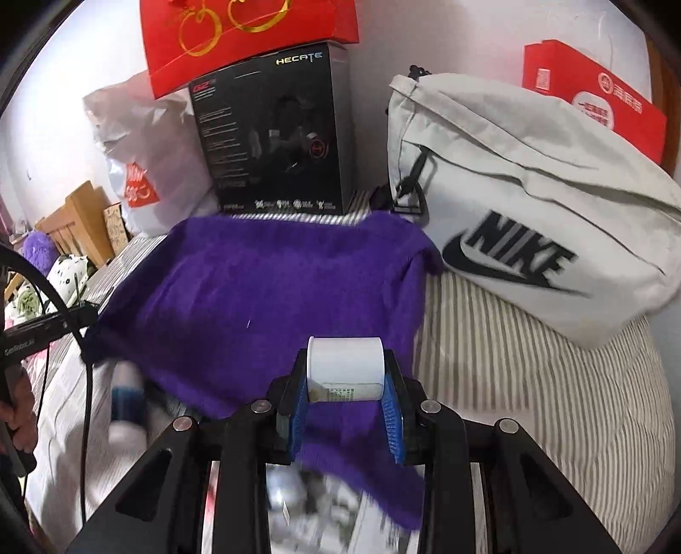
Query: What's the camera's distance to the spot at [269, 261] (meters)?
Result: Looks like 0.286 meters.
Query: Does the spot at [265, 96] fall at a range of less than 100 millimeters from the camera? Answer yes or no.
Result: no
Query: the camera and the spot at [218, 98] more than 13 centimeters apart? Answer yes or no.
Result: yes
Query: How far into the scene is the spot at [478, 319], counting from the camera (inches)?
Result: About 8.5 inches from the camera.
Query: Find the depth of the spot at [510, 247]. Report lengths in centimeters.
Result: Maybe 17.9 centimeters.
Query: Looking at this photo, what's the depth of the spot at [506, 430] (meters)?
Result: Estimated at 0.063 meters.
